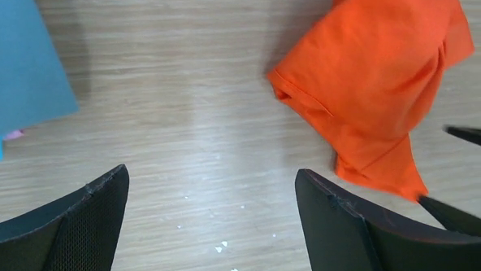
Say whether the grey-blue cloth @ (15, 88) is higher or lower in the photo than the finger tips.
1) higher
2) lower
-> 1
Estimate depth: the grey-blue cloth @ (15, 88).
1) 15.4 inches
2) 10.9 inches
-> 2
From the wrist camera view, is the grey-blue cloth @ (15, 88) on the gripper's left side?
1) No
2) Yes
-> 2
